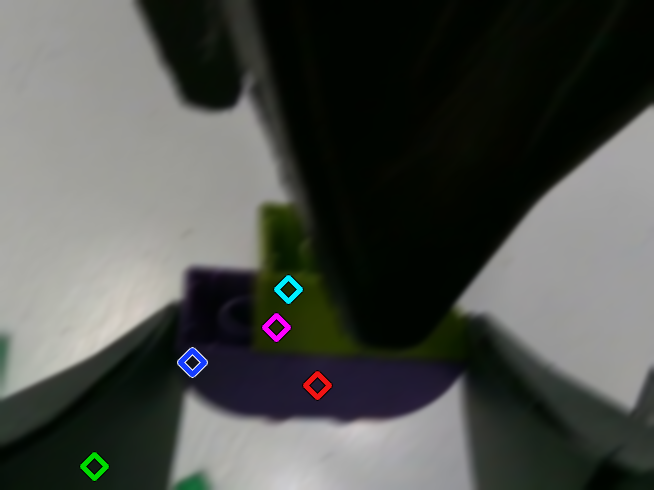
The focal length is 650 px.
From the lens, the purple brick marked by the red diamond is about 0.140 m away.
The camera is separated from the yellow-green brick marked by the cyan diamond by 0.130 m.
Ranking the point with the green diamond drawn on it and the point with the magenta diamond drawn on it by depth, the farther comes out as the point with the magenta diamond drawn on it.
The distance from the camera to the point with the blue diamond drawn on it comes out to 0.134 m.
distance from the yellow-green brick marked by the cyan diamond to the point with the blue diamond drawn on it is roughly 0.025 m
